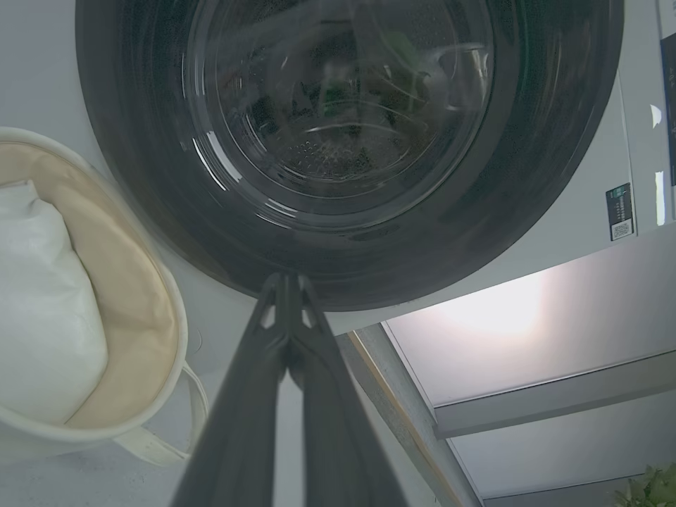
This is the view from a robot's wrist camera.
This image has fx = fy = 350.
Question: What's the camera depth reading for pixel (196, 325) (millimeters)?
Answer: The depth is 536 millimetres.

Question: Give me the depth of pixel (467, 148). I need it in millimeters.
Answer: Estimated at 378 millimetres.

Question: What distance separates pixel (61, 179) from the camera (millimeters)?
Answer: Looks like 375 millimetres.

Question: distance from camera to pixel (48, 289) (millimeters)?
Answer: It's 382 millimetres away.

